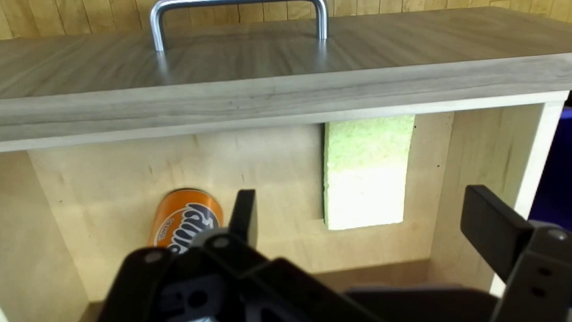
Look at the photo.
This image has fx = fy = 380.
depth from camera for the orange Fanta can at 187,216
Approximately 28.8 centimetres.
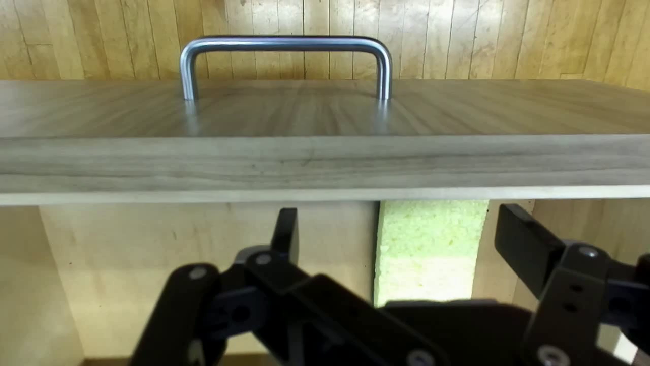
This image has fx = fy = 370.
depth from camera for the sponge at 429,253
Approximately 25.0 centimetres.
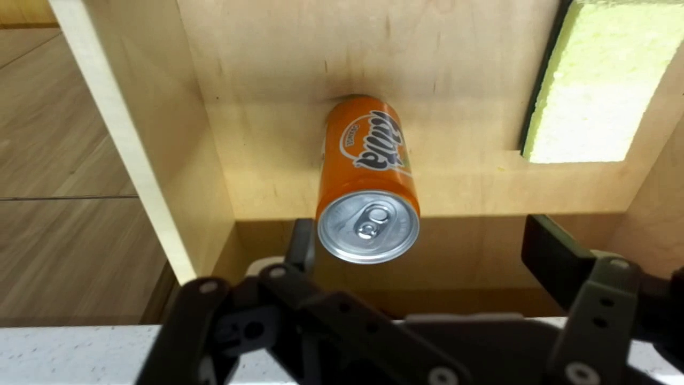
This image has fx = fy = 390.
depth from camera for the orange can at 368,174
Approximately 20.1 centimetres.
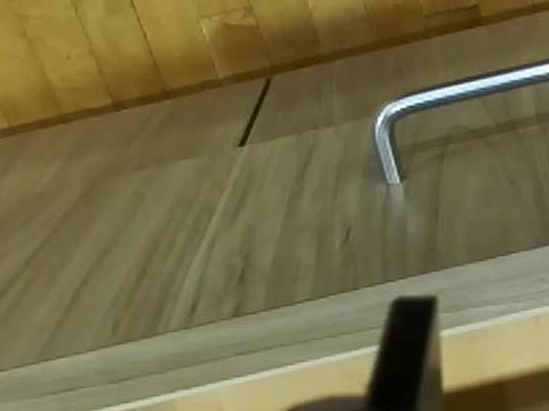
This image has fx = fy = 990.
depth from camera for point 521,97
Approximately 39.4 centimetres.
